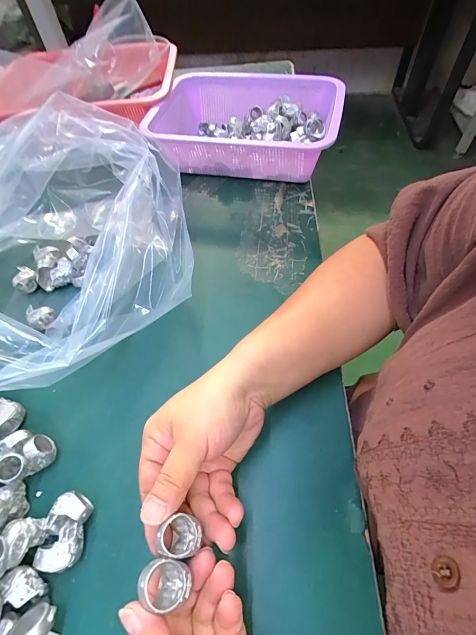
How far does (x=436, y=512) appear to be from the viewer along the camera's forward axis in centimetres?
17.4

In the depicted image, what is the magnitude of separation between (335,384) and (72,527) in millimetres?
242

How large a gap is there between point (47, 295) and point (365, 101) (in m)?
2.298

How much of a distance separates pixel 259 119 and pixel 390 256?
1.069 feet

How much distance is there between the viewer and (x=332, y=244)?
139.9 centimetres

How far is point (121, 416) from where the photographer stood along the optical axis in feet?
1.029

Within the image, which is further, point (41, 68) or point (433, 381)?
point (41, 68)

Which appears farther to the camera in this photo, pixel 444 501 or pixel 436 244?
pixel 436 244

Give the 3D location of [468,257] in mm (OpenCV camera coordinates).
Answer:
(142, -37, 206)

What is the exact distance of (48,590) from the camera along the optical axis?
241 millimetres

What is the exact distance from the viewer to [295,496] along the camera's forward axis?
0.265 meters

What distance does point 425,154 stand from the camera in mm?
1860

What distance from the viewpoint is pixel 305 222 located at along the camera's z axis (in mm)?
436

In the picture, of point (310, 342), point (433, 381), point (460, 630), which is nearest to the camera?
point (460, 630)

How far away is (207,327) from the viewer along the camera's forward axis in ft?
1.176

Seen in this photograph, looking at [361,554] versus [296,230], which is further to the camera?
[296,230]

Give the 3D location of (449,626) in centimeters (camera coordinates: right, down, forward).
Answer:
(9.3, 13.5, 14.7)

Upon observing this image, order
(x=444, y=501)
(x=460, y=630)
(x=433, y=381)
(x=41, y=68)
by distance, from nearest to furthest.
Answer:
(x=460, y=630) < (x=444, y=501) < (x=433, y=381) < (x=41, y=68)

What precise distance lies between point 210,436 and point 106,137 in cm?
33.3

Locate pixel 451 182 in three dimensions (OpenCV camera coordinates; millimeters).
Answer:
(162, -103, 254)

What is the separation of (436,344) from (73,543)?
0.289 metres

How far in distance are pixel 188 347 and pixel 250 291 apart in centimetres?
9.7

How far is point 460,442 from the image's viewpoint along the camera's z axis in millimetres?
172
